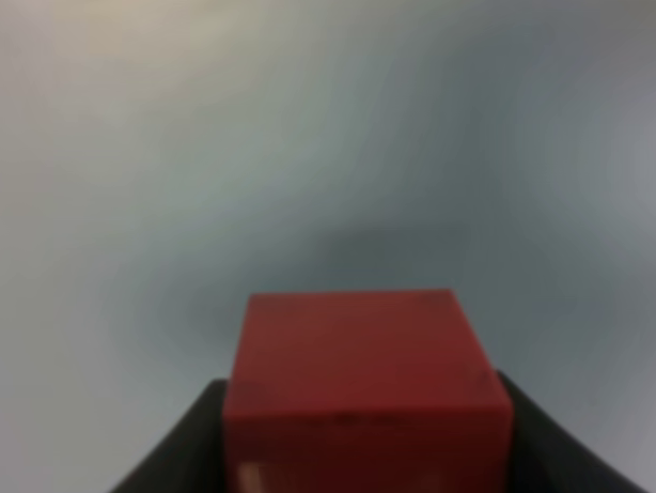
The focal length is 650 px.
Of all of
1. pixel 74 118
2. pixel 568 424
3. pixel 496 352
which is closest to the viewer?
pixel 568 424

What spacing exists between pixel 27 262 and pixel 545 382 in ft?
0.541

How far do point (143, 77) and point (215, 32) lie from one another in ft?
0.074

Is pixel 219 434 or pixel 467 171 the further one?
pixel 467 171

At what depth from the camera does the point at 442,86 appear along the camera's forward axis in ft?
0.589

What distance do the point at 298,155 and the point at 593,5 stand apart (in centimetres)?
8.9

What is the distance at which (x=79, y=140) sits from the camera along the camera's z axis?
0.179 meters

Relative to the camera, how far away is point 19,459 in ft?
0.683

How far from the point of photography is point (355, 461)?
0.351 feet

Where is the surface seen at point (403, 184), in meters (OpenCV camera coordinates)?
(0.022, -0.018, 0.189)

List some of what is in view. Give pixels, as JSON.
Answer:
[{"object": "loose red block", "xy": [364, 394]}]

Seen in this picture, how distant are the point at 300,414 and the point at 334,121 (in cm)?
9.8

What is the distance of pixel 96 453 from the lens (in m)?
0.211

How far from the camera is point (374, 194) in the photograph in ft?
0.619

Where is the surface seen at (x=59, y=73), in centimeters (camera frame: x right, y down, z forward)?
(-7.1, -4.5, 17.3)

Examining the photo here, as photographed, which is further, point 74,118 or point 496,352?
point 496,352

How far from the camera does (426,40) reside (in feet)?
0.575

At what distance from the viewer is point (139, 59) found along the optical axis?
0.172 meters
